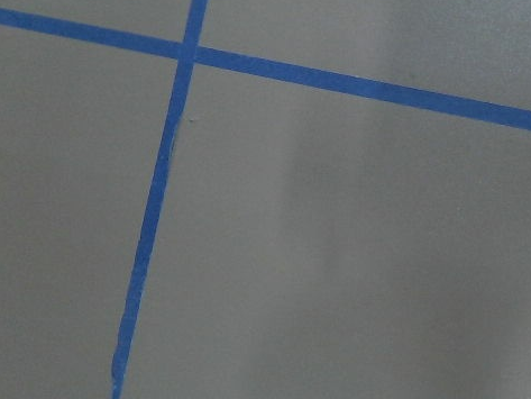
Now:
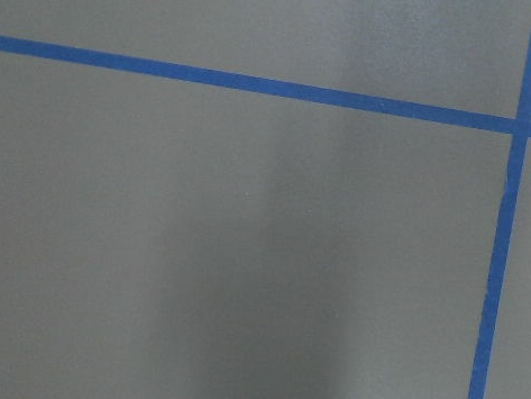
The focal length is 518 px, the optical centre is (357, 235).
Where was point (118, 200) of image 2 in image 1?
[396, 261]
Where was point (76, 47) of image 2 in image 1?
[353, 76]
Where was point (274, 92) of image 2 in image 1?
out of view
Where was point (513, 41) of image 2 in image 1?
out of view
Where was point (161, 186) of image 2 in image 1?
[448, 247]
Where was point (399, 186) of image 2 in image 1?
out of view
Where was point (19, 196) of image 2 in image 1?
[281, 248]
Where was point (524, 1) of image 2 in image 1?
out of view
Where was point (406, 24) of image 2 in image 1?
out of view
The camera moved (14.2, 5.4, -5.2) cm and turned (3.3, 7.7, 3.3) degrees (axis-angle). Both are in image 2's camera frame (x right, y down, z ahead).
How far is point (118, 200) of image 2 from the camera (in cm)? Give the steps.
Match in image 1: (396, 261)
Lens distortion: small
With the camera's turn undone = (396, 261) rotated by (-3.3, -7.7, -3.3) degrees = (329, 291)
Parallax in x = 329 - 118 = 211 px
Pixels from centre = 329 - 357 = -28 px
Depth = (focal length * move right - pixels from centre * move ahead) / parallax = (518 * 14.2 - (-28) * (-5.2)) / 211 = (7355.6 - 145.6) / 211 = 7210 / 211 = 34.2 cm
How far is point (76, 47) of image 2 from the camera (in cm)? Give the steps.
Match in image 1: (353, 76)
Lens distortion: small
With the camera's turn undone = (353, 76) rotated by (-3.3, -7.7, -3.3) degrees = (275, 109)
Parallax in x = 275 - 76 = 199 px
Pixels from centre = 275 - 357 = -82 px
Depth = (focal length * move right - pixels from centre * move ahead) / parallax = (518 * 14.2 - (-82) * (-5.2)) / 199 = (7355.6 - 426.4) / 199 = 6929.2 / 199 = 34.8 cm
